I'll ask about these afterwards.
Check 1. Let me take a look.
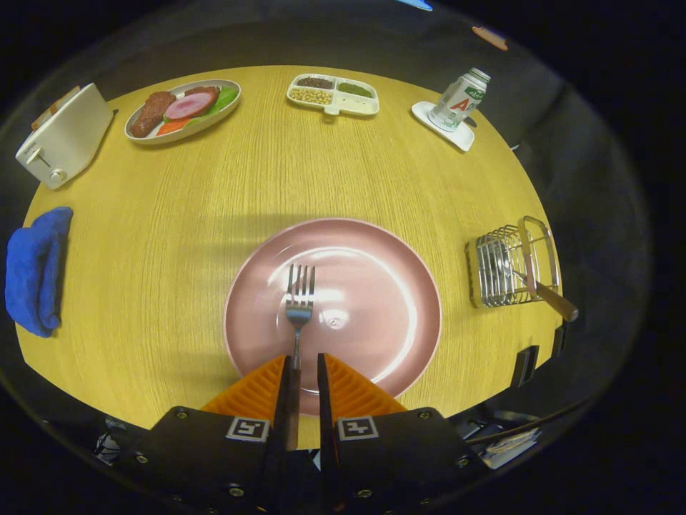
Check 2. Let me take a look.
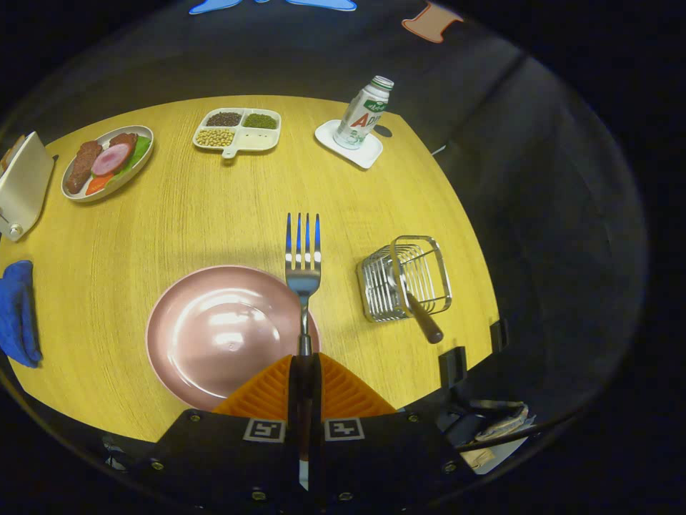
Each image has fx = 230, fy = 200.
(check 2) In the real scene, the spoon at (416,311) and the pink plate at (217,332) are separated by 8.6 inches, point to point.
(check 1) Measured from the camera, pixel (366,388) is 3.9 inches away.
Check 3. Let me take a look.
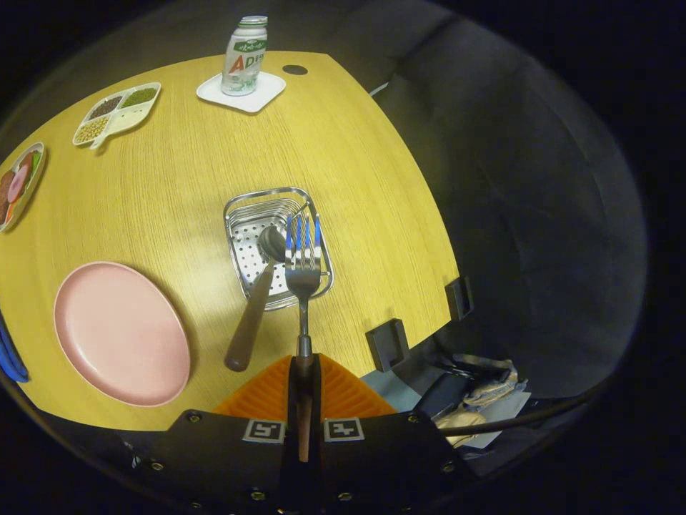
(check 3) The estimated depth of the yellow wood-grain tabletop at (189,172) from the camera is 9.3 inches.
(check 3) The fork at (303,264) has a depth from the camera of 6.3 inches.
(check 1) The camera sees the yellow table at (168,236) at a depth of 7.5 inches.
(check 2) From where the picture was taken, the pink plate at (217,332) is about 8.9 inches away.
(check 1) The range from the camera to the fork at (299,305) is 7.8 inches.
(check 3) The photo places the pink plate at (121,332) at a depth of 6.5 inches.
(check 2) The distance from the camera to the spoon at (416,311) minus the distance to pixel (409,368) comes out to -3.6 inches.
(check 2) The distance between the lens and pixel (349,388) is 3.8 inches.
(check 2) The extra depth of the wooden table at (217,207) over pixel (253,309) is 1.6 inches.
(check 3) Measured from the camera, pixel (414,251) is 14.4 inches away.
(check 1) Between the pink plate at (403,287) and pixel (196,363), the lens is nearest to pixel (196,363).
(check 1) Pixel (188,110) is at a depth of 8.5 inches.
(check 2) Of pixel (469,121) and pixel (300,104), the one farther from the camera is pixel (469,121).
